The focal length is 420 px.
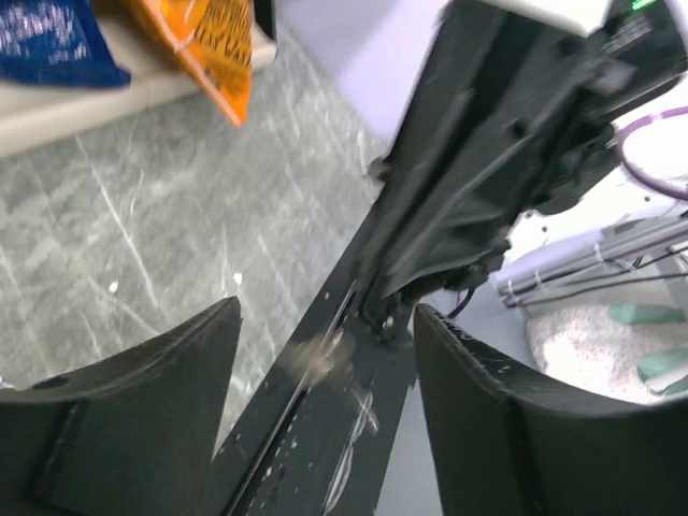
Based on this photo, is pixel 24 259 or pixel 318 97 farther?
pixel 318 97

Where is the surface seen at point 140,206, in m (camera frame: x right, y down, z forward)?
(-0.161, -0.043, 0.334)

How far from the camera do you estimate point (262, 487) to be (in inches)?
12.24

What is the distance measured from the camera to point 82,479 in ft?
0.209

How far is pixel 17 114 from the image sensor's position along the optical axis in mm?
266

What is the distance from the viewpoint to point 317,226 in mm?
491

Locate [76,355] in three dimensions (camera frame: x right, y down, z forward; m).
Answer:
(-0.166, 0.059, 0.260)

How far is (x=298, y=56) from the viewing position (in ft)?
2.060

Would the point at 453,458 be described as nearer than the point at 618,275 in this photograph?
Yes

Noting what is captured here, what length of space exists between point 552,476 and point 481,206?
141 millimetres

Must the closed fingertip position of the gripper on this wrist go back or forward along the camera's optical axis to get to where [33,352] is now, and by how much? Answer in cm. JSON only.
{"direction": "forward", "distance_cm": 9.5}

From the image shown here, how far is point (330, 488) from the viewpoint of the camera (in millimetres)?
351

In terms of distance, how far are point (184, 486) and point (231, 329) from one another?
0.170ft

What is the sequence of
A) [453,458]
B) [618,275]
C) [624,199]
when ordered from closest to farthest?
[453,458] < [624,199] < [618,275]

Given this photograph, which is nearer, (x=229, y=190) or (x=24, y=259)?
(x=24, y=259)

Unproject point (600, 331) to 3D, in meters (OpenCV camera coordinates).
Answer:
(0.462, 0.127, 0.747)

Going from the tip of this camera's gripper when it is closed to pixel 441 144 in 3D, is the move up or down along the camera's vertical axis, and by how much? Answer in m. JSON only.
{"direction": "up", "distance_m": 0.061}

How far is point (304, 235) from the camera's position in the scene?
18.34 inches

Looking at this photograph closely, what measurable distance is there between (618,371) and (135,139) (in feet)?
2.750

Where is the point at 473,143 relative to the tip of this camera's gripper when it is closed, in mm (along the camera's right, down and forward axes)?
(55, -62, 8)

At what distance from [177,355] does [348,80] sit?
696 millimetres

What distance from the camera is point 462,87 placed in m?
0.159

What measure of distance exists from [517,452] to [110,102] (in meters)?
0.364

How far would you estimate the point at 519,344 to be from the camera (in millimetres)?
784

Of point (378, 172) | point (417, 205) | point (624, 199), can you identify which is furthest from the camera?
point (624, 199)

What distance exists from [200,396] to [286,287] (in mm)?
305

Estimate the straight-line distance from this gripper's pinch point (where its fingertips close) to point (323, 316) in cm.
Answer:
29.0
